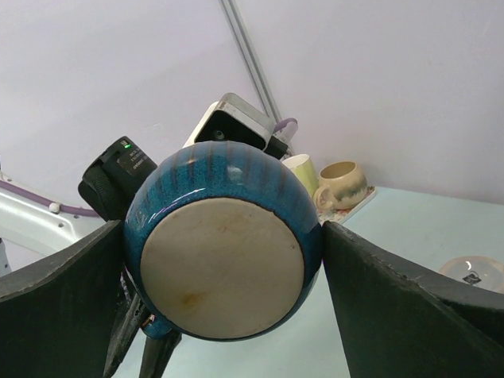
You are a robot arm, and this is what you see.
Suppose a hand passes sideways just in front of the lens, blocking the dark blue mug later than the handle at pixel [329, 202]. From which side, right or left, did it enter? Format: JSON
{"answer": "right"}
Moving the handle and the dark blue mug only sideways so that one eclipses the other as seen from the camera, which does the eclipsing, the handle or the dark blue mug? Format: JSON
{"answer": "the dark blue mug"}
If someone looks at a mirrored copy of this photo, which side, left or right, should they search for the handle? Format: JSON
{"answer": "left"}
